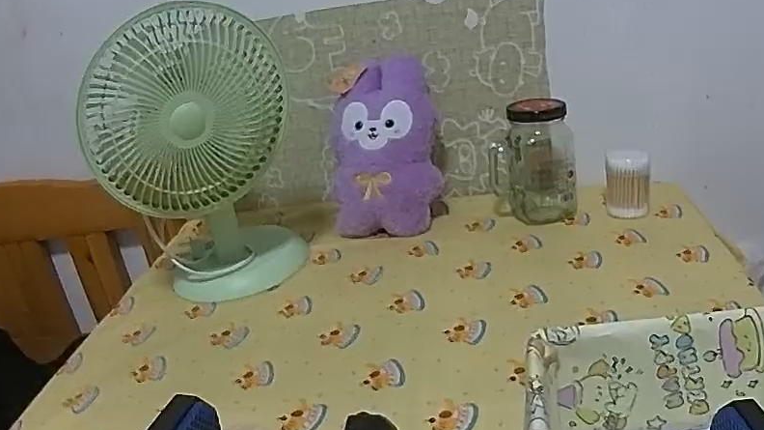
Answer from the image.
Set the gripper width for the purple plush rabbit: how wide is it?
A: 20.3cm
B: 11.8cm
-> B: 11.8cm
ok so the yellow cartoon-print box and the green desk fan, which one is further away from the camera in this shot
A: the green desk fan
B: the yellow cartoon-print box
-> A: the green desk fan
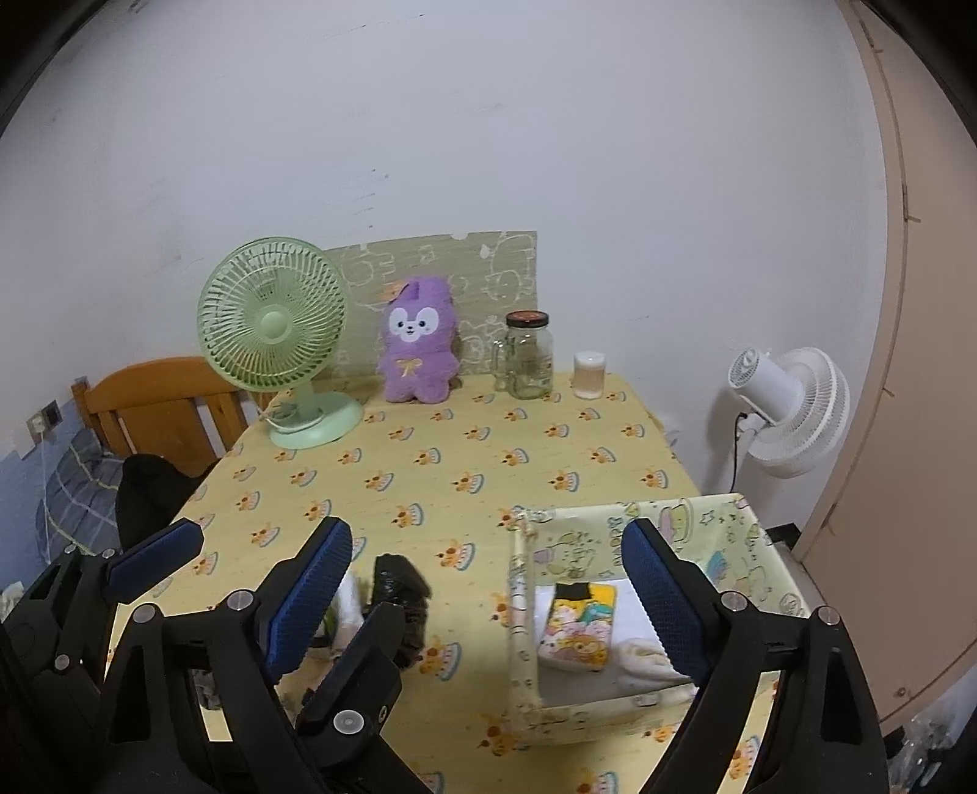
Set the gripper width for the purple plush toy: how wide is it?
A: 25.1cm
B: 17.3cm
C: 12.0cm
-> C: 12.0cm
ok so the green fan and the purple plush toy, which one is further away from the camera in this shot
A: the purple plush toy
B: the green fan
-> A: the purple plush toy
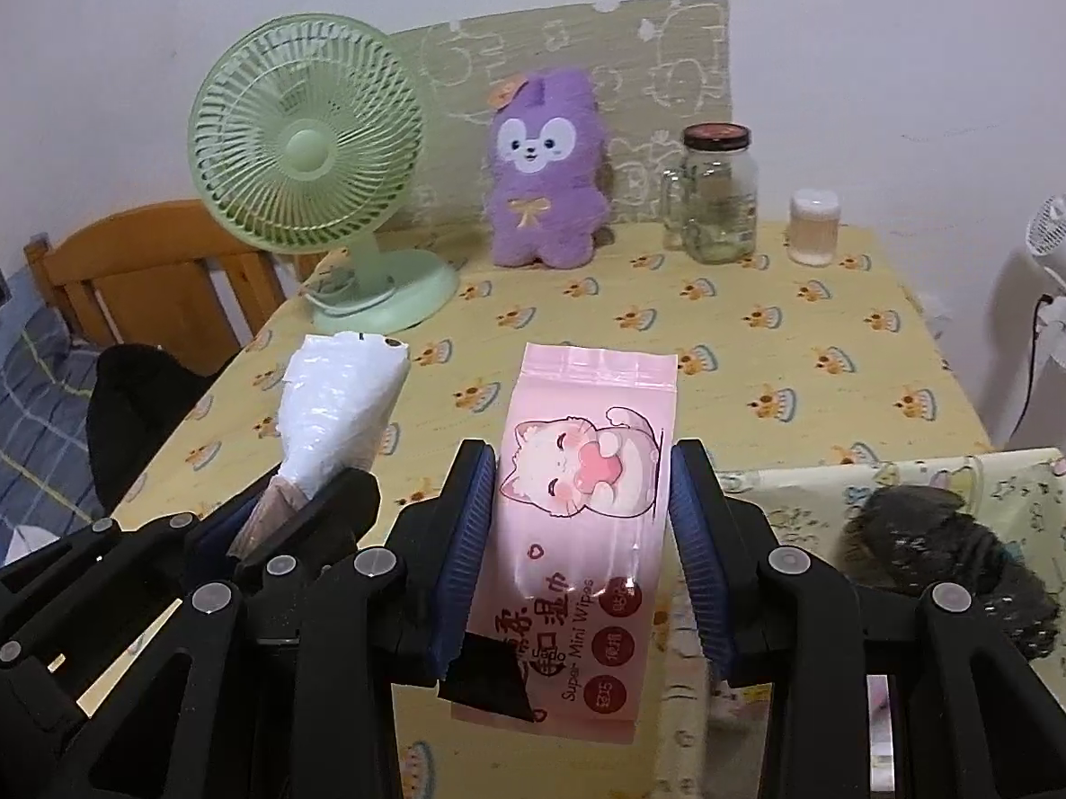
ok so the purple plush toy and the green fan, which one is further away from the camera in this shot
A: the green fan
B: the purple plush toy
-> B: the purple plush toy
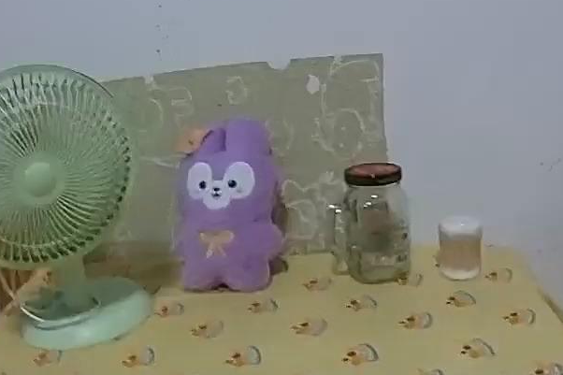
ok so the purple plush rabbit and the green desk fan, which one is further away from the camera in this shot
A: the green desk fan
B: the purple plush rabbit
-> B: the purple plush rabbit
